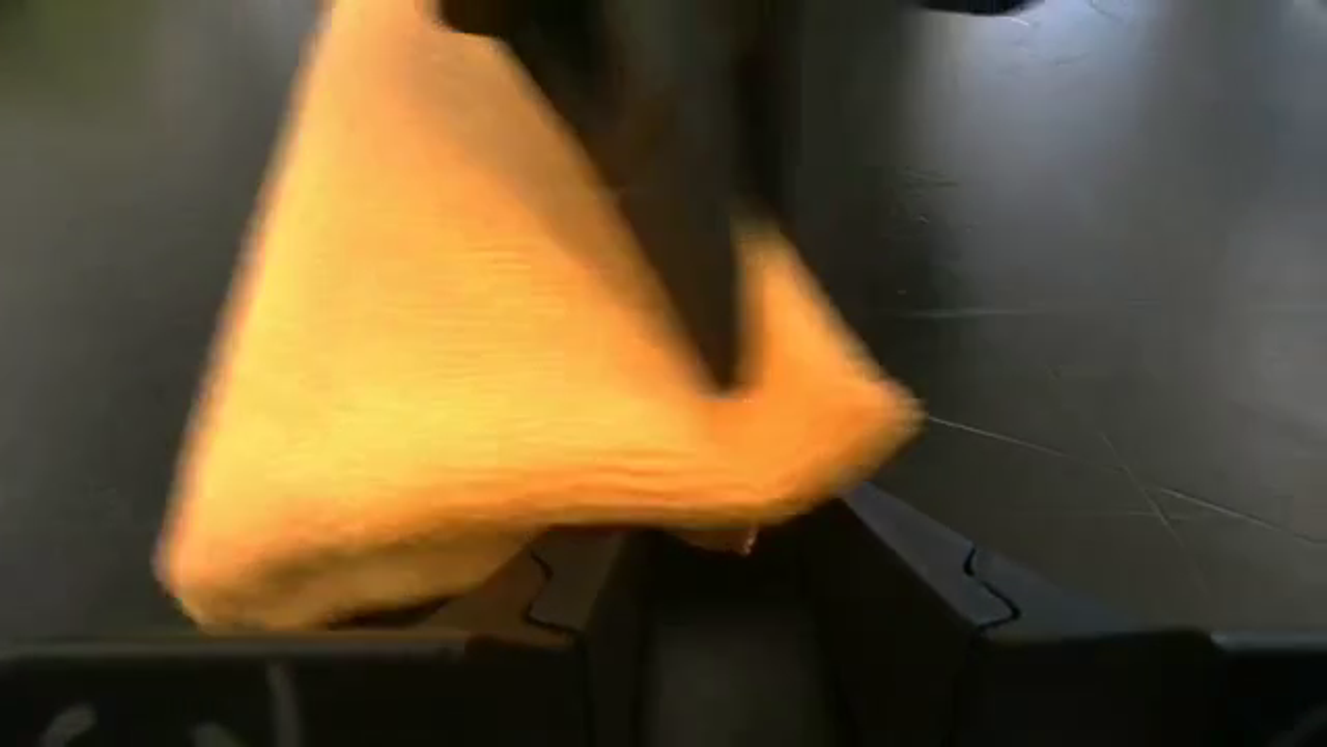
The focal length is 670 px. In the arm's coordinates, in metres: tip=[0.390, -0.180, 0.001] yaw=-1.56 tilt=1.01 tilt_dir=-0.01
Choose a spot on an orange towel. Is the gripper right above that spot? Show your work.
Orange towel: pixel (459, 401)
Where the gripper would land: (731, 497)
Gap right in the image ≈ -0.040 m
Gap up in the image ≈ 0.003 m
Image right, in the arm's axes = (cos(yaw), sin(yaw)) = (cos(-1.56), sin(-1.56)) = (0.011, -1.000)
Image up, in the arm's axes = (-sin(yaw), cos(yaw)) = (1.000, 0.011)
Move = gap right × image right + gap up × image up = -0.040 × (0.011, -1.000) + 0.003 × (1.000, 0.011) = (0.003, 0.040) m
Goal = tip + move = (0.390, -0.180) + (0.003, 0.040) = (0.393, -0.140) m
Length of the move = √(0.003² + 0.040²) = 0.040 m
Lined up (within 0.02 m)? 0.040 ≥ 0.02, so no
